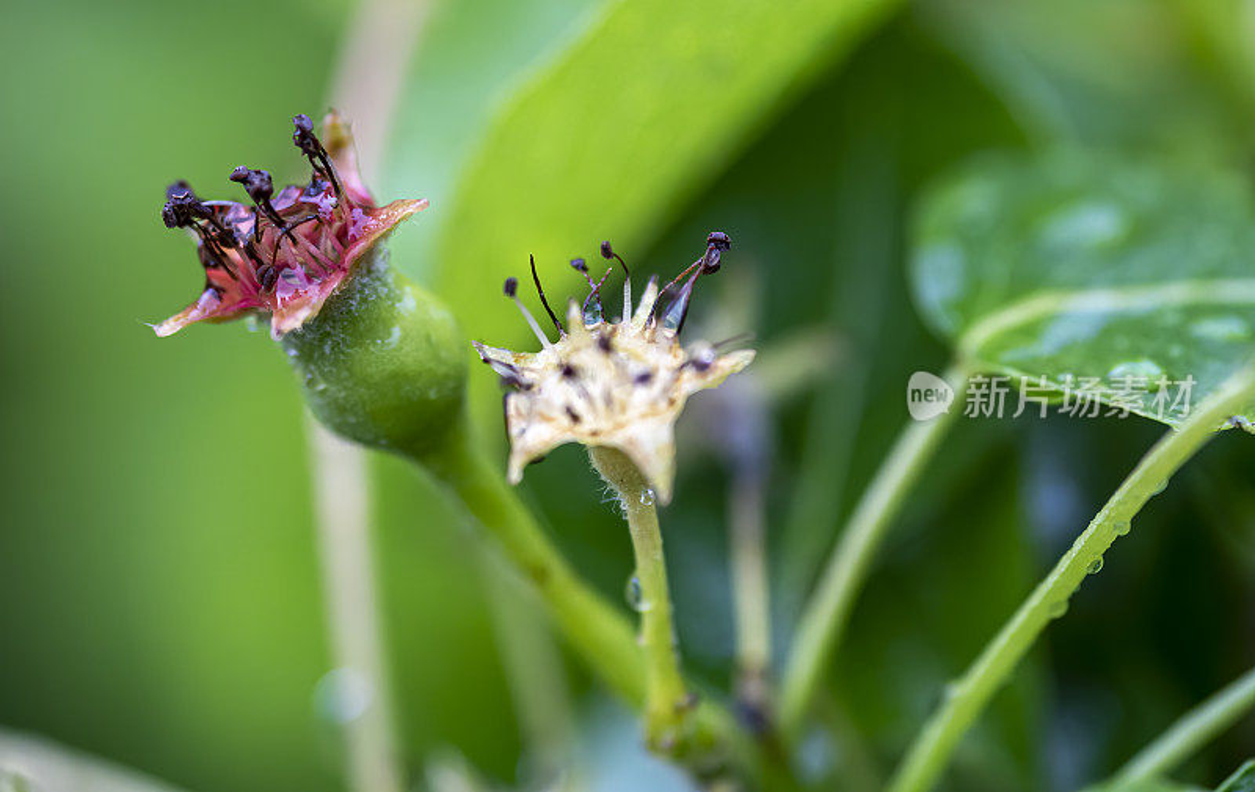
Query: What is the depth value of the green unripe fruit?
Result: Roughly 7.2 cm.
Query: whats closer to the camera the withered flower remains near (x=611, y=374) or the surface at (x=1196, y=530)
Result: Closer: the withered flower remains near (x=611, y=374)
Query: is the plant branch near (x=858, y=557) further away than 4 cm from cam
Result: Yes
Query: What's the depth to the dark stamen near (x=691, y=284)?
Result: Its depth is about 7.6 cm.
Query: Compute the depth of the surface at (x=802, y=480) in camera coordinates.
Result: I'd estimate 11.0 cm.
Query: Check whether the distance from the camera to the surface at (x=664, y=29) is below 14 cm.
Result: Yes
